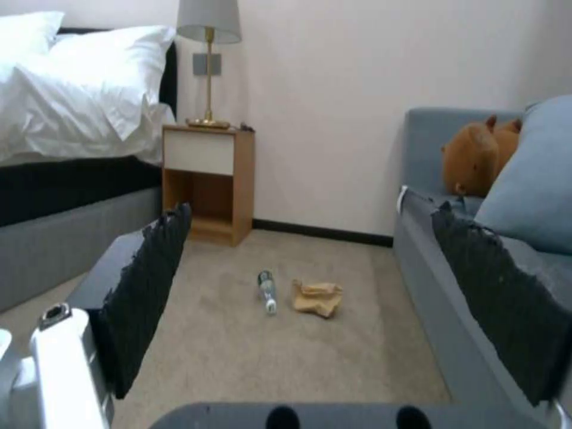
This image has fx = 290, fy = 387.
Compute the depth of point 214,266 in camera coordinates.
1245 mm or so.
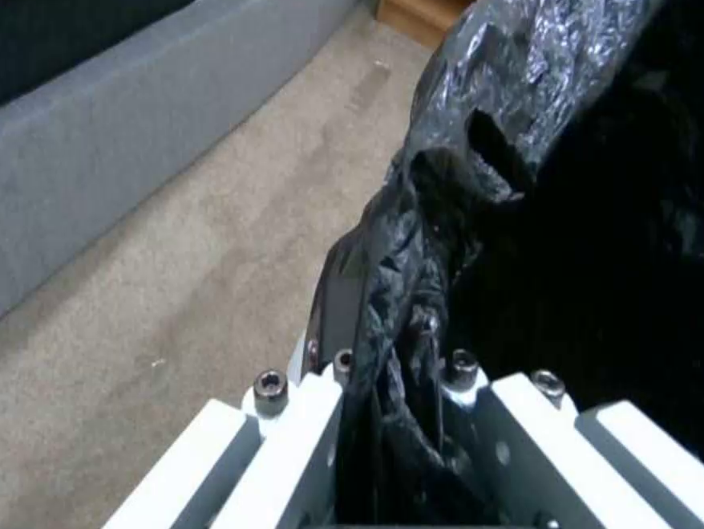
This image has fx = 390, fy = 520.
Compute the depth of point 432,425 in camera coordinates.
93 mm or so.
